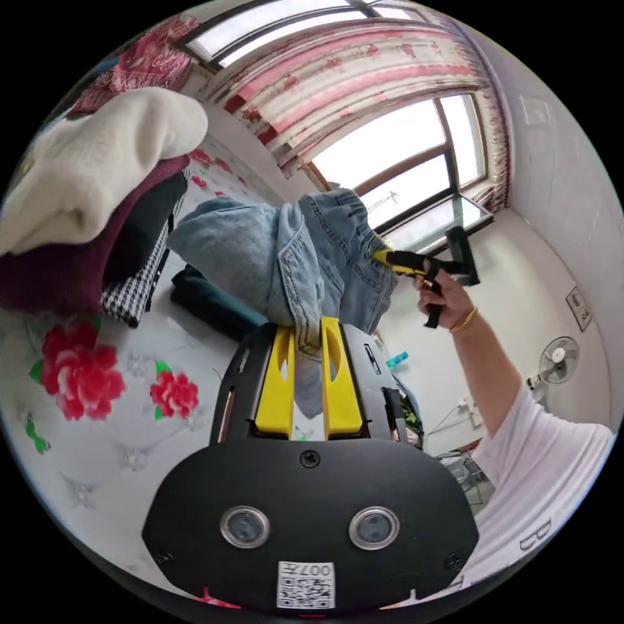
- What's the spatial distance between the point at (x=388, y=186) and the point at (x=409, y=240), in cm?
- Approx. 68.1cm.
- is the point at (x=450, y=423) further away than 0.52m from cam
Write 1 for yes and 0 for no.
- 1
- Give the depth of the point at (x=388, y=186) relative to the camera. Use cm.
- Approx. 133.8cm.
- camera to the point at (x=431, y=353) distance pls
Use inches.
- Approx. 55.1in.
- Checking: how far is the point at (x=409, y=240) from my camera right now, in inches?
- Approx. 70.4in.
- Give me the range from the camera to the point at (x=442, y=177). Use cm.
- Approx. 124.9cm.
